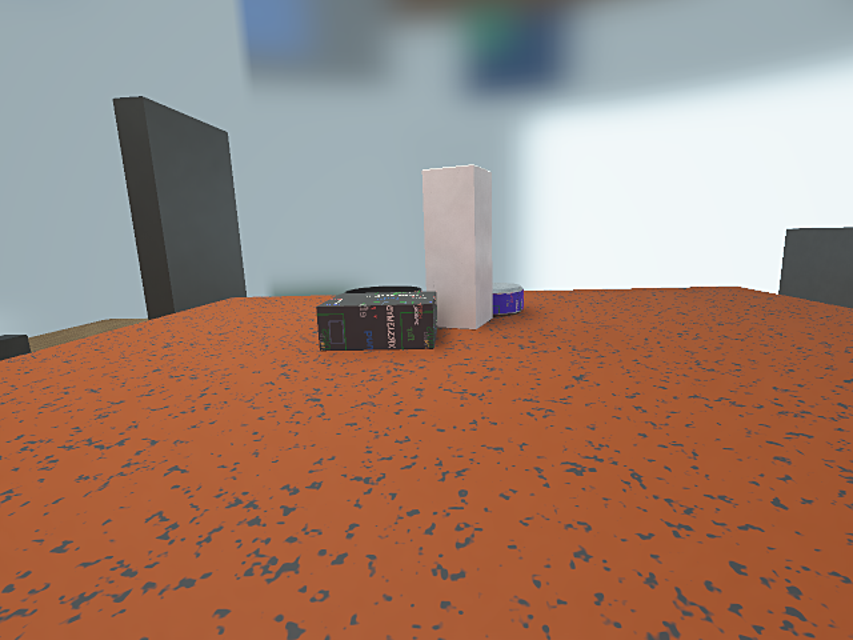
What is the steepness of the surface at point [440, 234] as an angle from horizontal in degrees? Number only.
90
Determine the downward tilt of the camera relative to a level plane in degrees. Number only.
11
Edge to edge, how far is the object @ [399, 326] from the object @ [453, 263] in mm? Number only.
7
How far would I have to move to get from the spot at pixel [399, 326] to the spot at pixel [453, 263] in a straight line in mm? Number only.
113
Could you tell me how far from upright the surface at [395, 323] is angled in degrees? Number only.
0
